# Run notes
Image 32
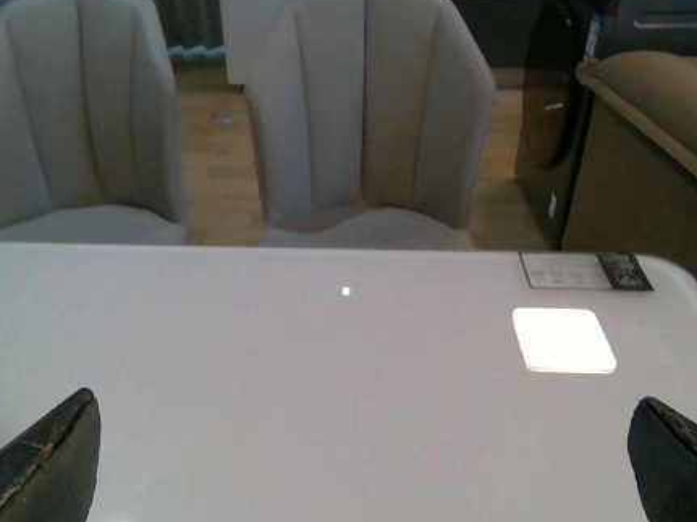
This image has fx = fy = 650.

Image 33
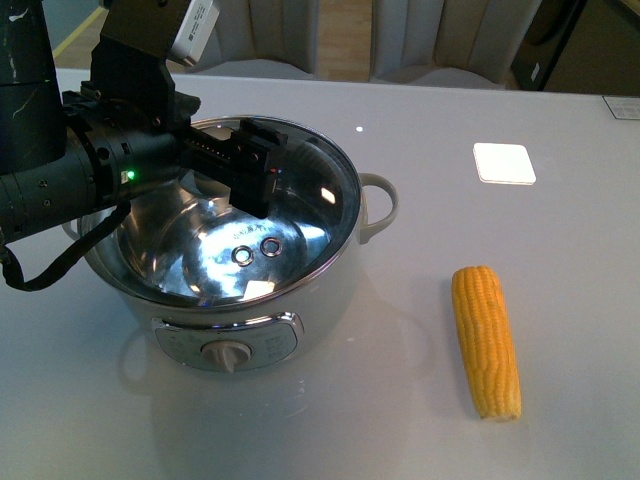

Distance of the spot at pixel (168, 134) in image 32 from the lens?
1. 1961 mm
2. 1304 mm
2
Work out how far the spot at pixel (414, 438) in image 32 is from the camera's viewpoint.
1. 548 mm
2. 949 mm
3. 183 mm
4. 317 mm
1
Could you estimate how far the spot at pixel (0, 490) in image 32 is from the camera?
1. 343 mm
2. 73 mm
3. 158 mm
2
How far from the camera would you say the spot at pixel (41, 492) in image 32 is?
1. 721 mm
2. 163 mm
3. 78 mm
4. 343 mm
3
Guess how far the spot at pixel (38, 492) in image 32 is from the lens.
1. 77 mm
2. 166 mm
1
